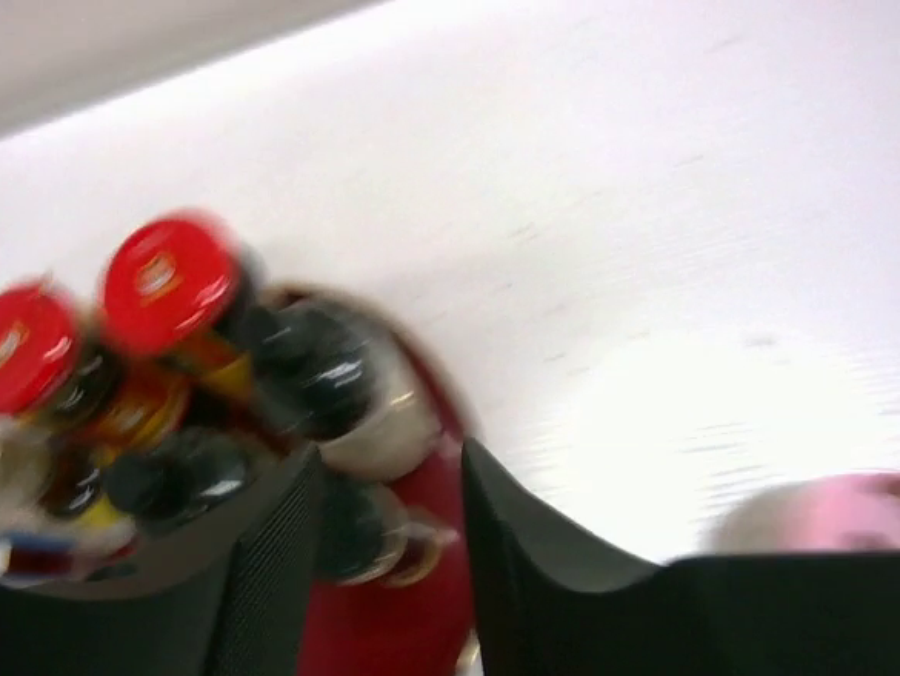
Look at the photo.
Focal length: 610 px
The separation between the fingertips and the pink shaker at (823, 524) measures 145 millimetres.
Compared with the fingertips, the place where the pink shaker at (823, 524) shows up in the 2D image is lower.
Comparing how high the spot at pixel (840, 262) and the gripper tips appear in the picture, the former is higher.
